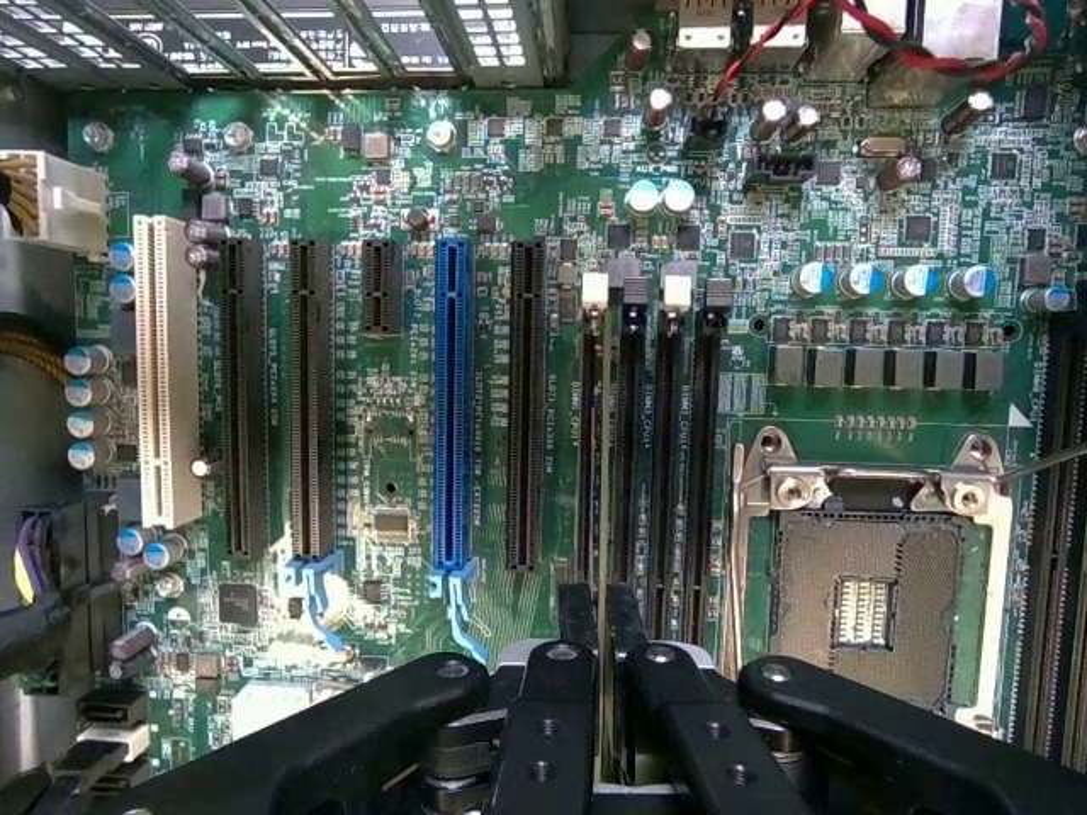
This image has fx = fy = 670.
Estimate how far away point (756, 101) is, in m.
0.176
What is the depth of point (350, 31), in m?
0.155
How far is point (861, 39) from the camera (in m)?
0.151
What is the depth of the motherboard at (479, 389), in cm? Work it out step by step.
Physical size: about 26.8 cm
Opposite edges: (83, 405), (1047, 368)
Size in the image = sqrt((1047 - 83)^2 + (405 - 368)^2) = 965 px
Distance from the camera = focal length * physical size / size in the image = 670 * 26.8 / 965 = 18.6 cm
